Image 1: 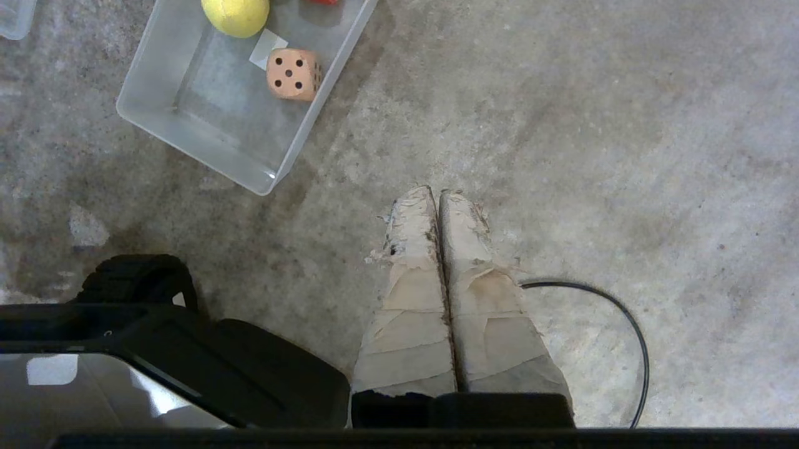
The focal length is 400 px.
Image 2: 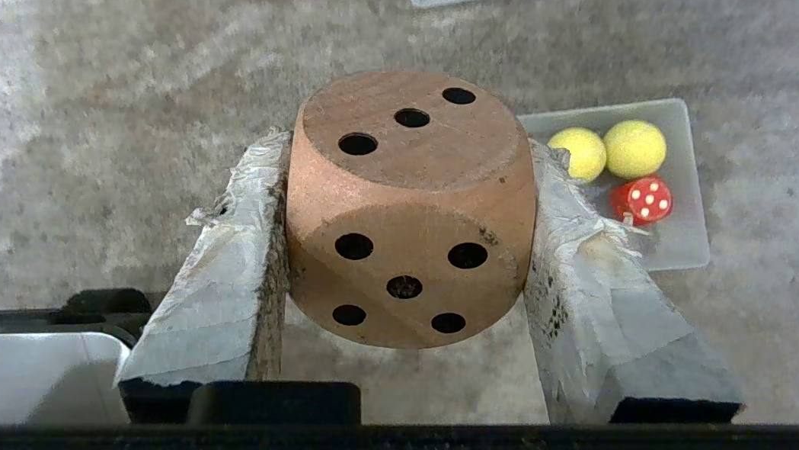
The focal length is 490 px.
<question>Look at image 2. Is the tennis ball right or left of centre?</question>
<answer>right</answer>
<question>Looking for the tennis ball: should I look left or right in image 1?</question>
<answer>left</answer>
